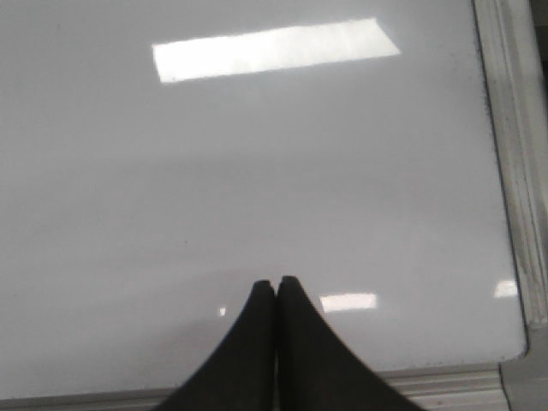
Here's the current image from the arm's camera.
Give me the depth of the point at 292,64. (Unit: centimeters) Format: JSON
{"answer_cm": 16}
depth from camera for the point at 300,90
(Unit: centimeters) Format: JSON
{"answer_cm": 16}
Tell me how far into the scene the point at 432,66 sits, measured from the camera. (Unit: centimeters) Format: JSON
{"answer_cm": 16}
